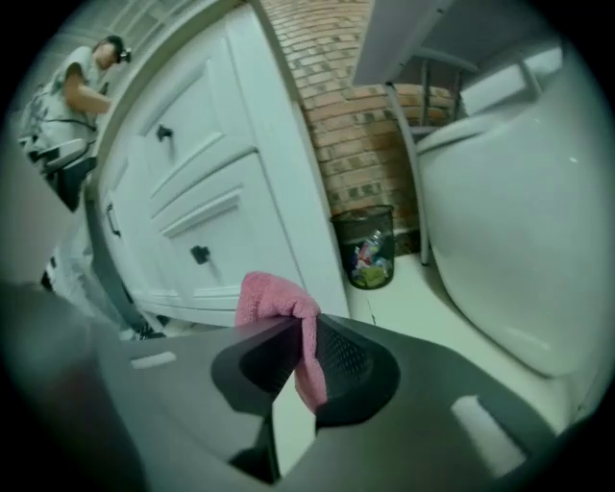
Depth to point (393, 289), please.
0.466 m
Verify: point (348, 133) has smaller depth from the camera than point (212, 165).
No
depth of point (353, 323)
0.084 m
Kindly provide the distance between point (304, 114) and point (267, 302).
0.706 m
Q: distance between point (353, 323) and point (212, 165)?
0.232 m
